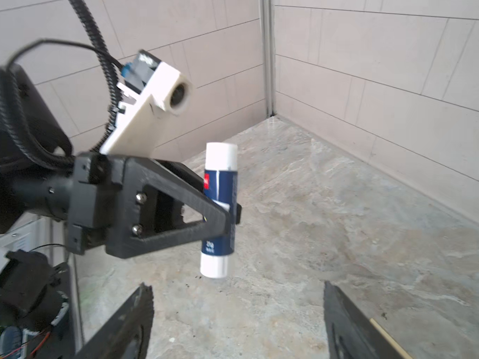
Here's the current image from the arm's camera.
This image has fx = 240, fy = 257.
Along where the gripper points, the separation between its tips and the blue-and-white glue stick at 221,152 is 92 mm.
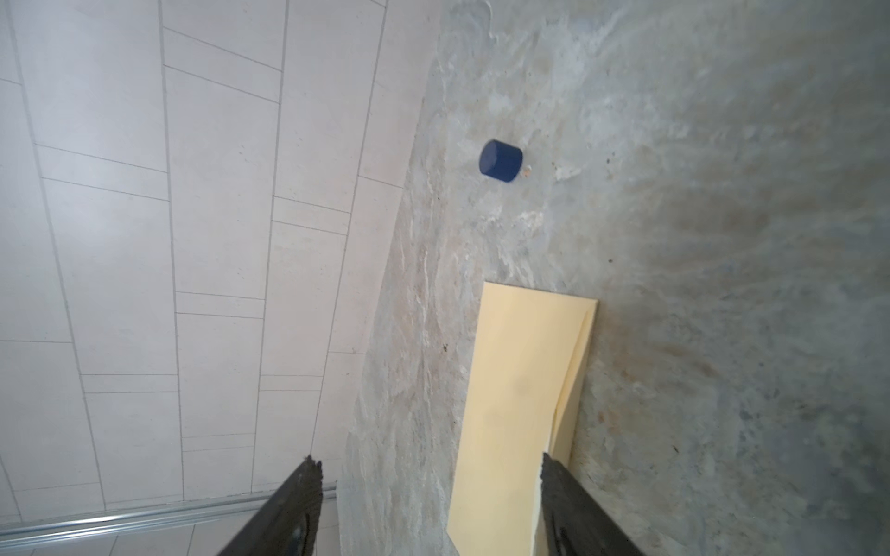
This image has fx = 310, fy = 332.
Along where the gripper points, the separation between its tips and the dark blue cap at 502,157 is 197 mm.
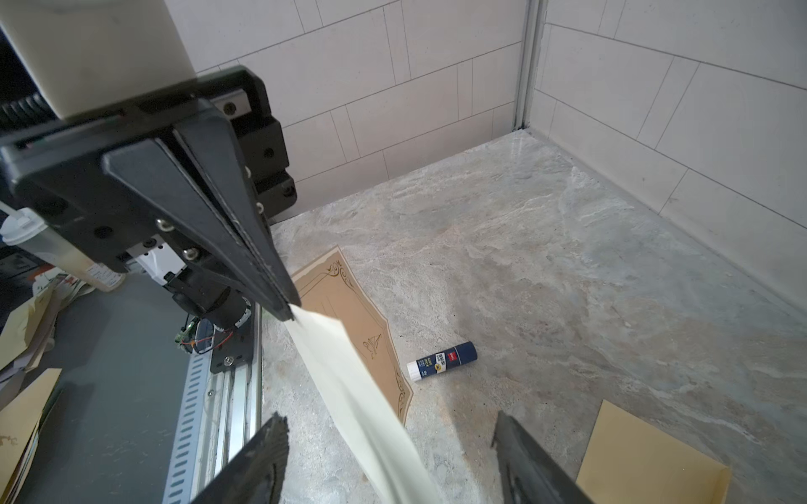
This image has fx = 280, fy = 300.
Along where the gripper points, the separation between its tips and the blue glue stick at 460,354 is 238 mm.
